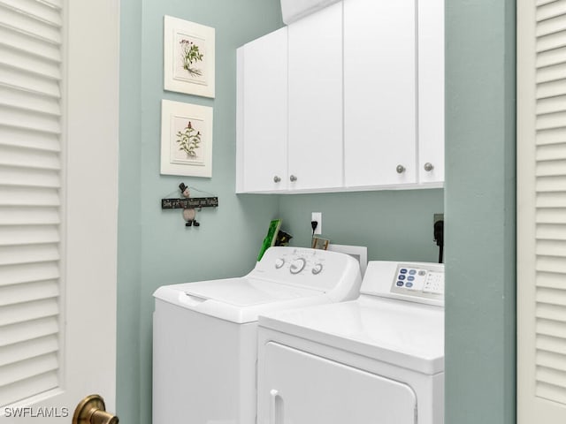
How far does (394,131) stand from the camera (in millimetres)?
1727

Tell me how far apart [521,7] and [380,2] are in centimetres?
115

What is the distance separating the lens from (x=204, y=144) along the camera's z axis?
2420 mm

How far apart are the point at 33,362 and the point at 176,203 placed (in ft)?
5.79

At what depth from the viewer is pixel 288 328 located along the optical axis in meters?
1.46

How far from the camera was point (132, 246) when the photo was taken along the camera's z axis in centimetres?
220

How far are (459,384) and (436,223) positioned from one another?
1.17m

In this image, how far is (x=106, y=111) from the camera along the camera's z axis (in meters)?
0.68

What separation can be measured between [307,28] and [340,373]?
155cm

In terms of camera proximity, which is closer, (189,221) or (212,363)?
(212,363)

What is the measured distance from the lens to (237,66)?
252 cm

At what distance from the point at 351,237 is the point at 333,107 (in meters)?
0.68

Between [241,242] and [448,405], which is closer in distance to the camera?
[448,405]

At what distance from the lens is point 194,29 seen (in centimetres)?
239

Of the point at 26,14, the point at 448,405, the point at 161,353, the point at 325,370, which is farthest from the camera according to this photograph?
the point at 161,353

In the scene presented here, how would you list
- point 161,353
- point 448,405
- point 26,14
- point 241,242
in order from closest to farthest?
point 26,14
point 448,405
point 161,353
point 241,242

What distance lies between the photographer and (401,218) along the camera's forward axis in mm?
2090

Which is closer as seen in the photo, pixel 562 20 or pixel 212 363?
pixel 562 20

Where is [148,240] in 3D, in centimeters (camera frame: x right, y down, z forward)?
(-67, 14, 226)

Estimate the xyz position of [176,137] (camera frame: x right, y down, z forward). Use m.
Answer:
(-0.55, -0.39, 2.33)

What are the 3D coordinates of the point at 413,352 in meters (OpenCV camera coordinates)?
(0.33, 0.36, 1.14)

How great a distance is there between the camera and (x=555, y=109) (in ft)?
2.31

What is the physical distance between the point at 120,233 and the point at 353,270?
111 centimetres
